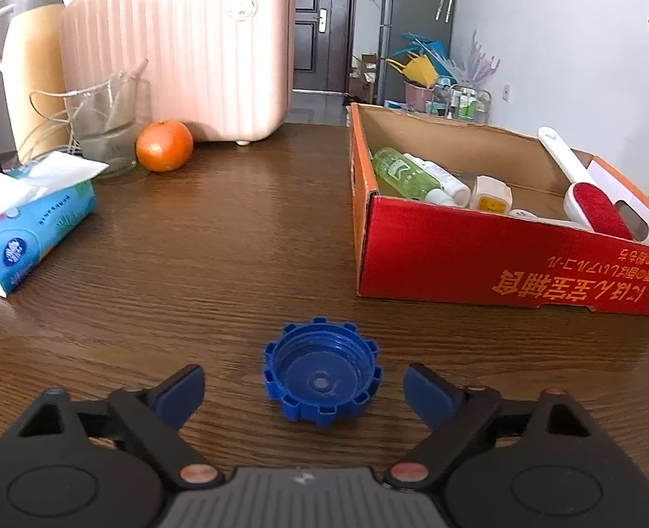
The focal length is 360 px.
Pixel column 150, row 416 sits 7.4 cm from the camera.
The blue tissue pack at pixel column 19, row 233 sits 19.6 cm from the camera.
The pink suitcase at pixel column 192, row 55 sits 34.1 cm from the camera.
The red cardboard box at pixel column 500, row 272 sits 20.2 cm from the camera.
Pixel column 476, row 8 sits 179.3 cm from the camera.
